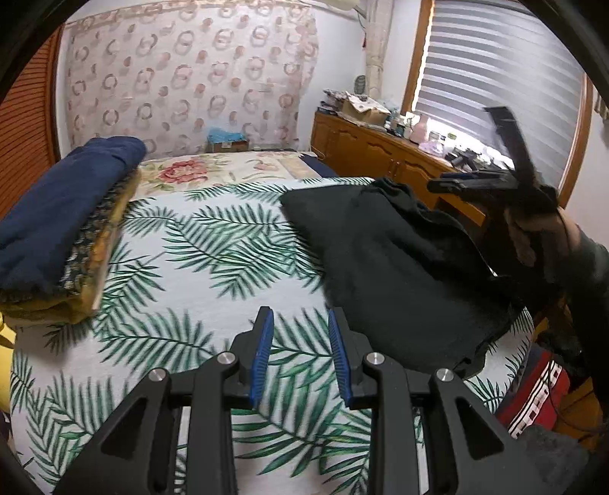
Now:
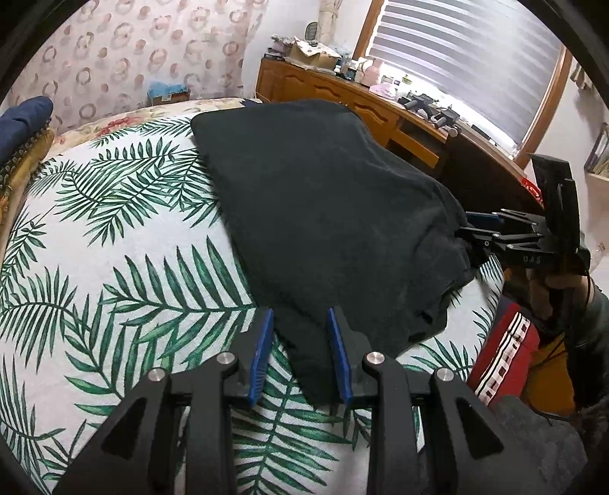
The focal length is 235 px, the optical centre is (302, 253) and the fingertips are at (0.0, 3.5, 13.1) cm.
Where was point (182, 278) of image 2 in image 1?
[311, 332]
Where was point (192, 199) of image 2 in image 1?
[306, 269]
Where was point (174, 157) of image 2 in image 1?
[279, 227]
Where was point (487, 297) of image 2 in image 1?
[517, 346]
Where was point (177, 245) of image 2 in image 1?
[302, 306]
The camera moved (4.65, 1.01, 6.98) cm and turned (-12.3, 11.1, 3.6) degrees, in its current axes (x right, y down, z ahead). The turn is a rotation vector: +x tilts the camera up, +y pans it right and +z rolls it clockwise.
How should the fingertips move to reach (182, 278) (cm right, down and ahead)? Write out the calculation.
In image 1: (311, 332)
Lens distortion: too large to triangulate
Estimated depth ≈ 13.2 cm
Right of the camera ≈ -7.5 cm
Down from the camera ≈ 1.6 cm
Offset = (right, down, depth) - fingertips = (-7.5, 1.6, 13.2) - (0.0, 3.5, 13.1) = (-7.5, -1.9, 0.1) cm
Between the fingers? no
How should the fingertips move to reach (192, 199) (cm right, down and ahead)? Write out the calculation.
In image 1: (306, 269)
Lens distortion: too large to triangulate
Estimated depth ≈ 17.7 cm
Right of the camera ≈ -9.2 cm
Down from the camera ≈ -4.5 cm
Offset = (right, down, depth) - fingertips = (-9.2, -4.5, 17.7) - (0.0, 3.5, 13.1) = (-9.2, -8.0, 4.6) cm
Between the fingers? no
